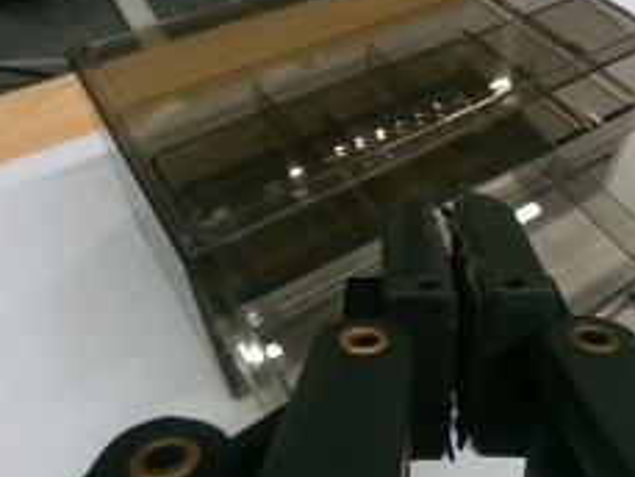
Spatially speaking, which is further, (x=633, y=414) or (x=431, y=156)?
(x=431, y=156)

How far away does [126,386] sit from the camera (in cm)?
28.0

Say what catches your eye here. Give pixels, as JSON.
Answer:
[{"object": "box", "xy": [353, 117]}]

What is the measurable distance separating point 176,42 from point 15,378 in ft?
0.549

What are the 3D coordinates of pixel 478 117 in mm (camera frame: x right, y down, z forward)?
(62, -46, 224)

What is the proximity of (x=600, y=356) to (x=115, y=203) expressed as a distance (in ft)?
1.037

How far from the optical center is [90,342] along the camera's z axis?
295mm

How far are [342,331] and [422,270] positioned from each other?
16mm

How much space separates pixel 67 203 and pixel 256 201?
185 mm

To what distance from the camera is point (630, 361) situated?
2.60 inches

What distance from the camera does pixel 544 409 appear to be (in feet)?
0.239

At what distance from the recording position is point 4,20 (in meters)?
1.643

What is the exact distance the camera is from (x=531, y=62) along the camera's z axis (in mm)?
314

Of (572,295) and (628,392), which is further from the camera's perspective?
(572,295)

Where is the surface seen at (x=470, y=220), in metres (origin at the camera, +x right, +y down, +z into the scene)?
(0.025, -0.003, 0.096)

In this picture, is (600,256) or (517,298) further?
(600,256)

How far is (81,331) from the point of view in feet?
0.981

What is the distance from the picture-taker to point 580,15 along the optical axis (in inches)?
10.98
